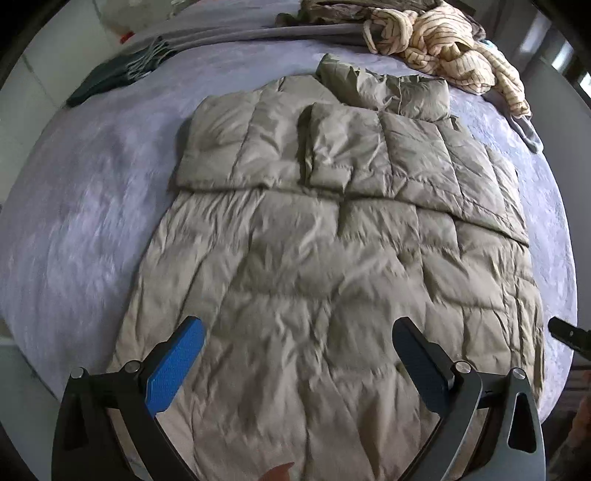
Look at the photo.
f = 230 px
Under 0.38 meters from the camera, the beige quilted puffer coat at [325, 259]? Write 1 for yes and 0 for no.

1

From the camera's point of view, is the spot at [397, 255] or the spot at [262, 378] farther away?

the spot at [397, 255]

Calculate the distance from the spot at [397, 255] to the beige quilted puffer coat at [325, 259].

0.075 meters

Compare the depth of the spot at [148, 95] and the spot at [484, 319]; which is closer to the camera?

the spot at [484, 319]

